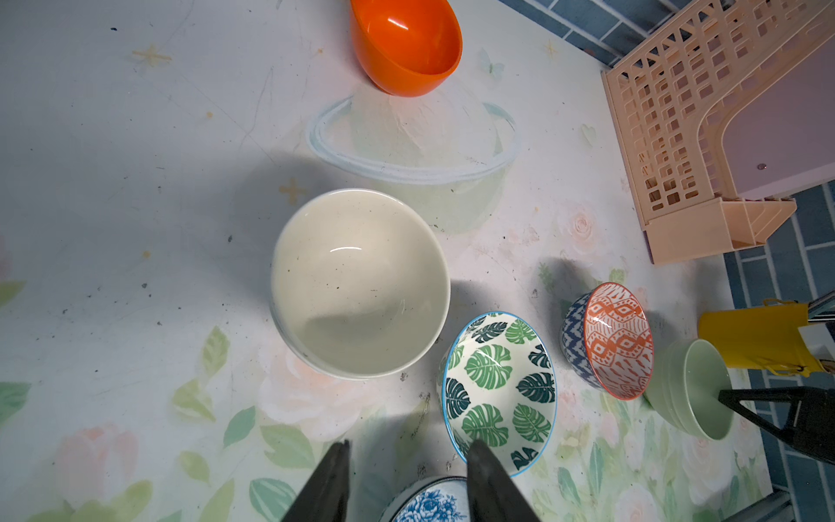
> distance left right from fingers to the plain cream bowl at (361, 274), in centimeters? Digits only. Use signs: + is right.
-3.8
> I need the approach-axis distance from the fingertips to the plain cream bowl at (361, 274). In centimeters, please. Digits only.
15.0
